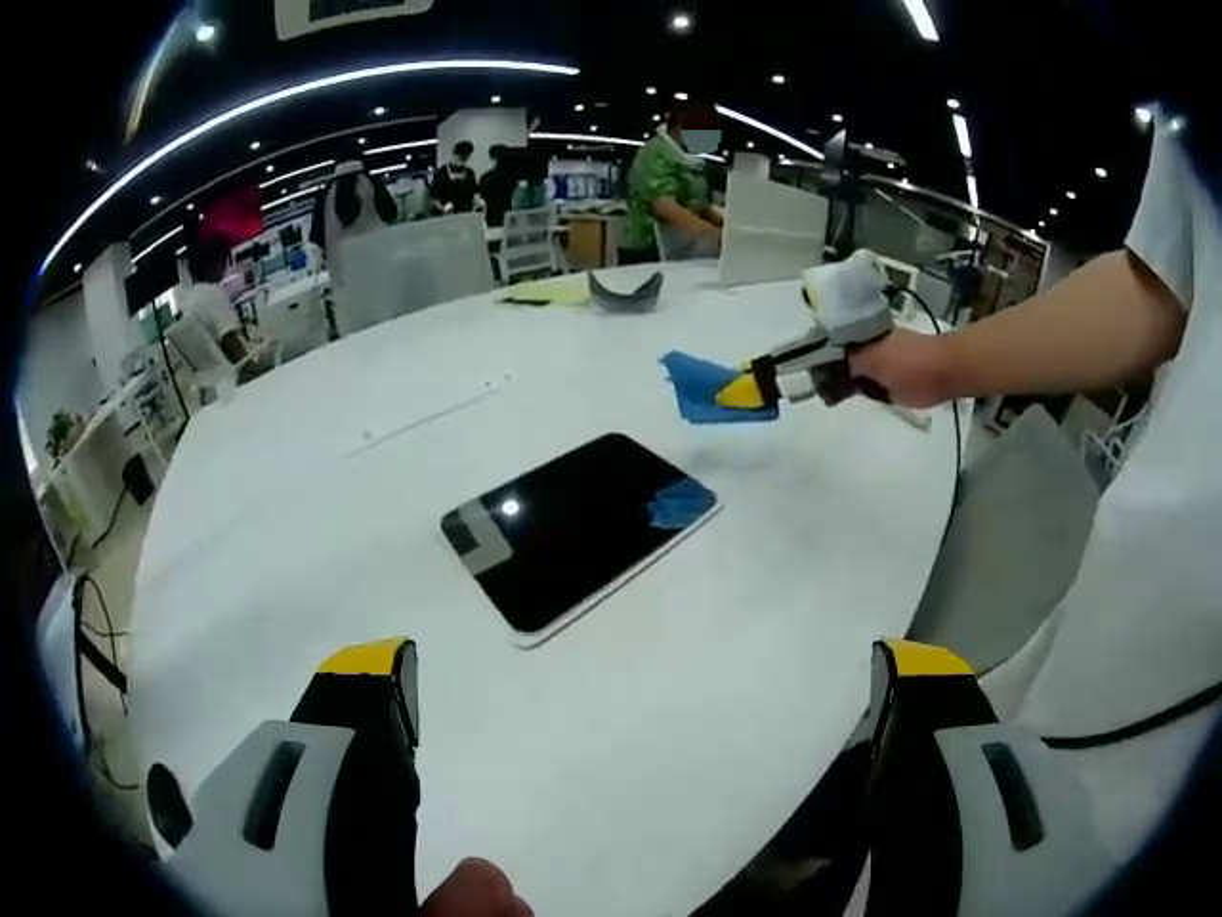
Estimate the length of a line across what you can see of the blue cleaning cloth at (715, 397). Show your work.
Real size ~ 5.6 cm
Edges: (708, 422), (725, 367)
Apparent size = sqrt((725 - 708)**2 + (422 - 367)**2) = 58 px
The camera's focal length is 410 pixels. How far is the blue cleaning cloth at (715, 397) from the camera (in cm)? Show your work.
Distance from the camera = focal length * real size / apparent size = 410 * 5.6 / 58 = 39.6 cm
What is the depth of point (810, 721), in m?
0.223
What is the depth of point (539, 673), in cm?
25.3
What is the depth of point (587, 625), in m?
0.286
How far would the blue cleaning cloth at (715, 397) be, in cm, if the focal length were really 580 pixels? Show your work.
Distance from the camera = focal length * real size / apparent size = 580 * 5.6 / 58 = 56.0 cm
